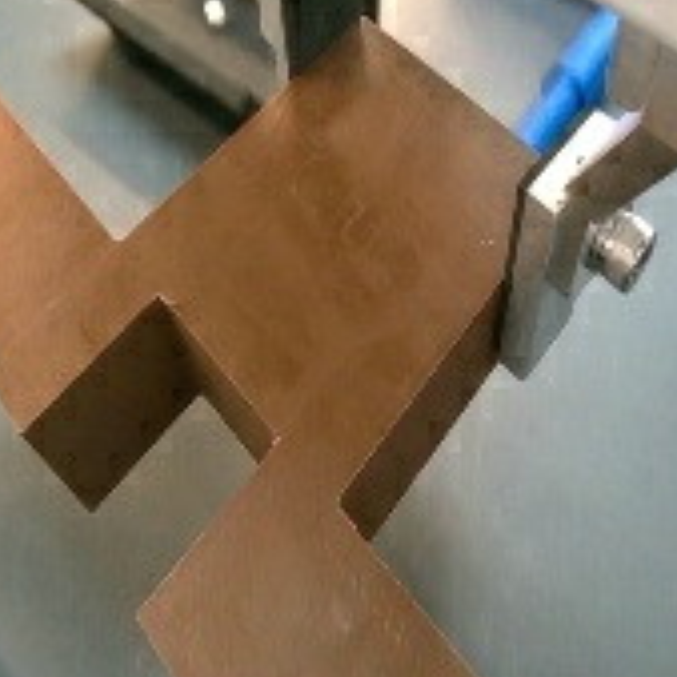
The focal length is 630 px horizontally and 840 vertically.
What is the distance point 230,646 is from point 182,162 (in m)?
0.201

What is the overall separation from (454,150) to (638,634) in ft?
0.383

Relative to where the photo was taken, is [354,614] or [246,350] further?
[246,350]

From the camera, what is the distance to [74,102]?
0.953 ft

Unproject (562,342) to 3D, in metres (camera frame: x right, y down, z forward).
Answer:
(0.082, 0.001, 0.222)

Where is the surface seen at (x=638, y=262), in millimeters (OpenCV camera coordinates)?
(56, -11, 112)

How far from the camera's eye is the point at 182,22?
1.015 feet

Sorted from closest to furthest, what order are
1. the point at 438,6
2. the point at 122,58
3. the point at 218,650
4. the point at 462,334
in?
the point at 218,650 < the point at 462,334 < the point at 122,58 < the point at 438,6

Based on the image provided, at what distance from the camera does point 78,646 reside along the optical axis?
17.3 centimetres

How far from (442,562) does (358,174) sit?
93 mm

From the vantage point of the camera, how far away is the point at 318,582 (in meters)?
0.102

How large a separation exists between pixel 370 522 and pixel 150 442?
54mm

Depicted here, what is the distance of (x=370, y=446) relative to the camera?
0.112 meters

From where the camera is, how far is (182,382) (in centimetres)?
14.5

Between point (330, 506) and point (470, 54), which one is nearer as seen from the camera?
point (330, 506)

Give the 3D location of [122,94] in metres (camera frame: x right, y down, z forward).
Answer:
(-0.098, -0.084, 0.294)

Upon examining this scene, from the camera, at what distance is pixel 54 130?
0.281 meters

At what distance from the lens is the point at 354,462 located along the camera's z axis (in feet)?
0.363

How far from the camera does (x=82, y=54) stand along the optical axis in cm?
30.9

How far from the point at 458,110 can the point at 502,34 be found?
7.88 inches

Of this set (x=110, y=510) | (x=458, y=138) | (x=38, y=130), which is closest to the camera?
(x=458, y=138)

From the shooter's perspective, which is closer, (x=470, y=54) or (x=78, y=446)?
(x=78, y=446)
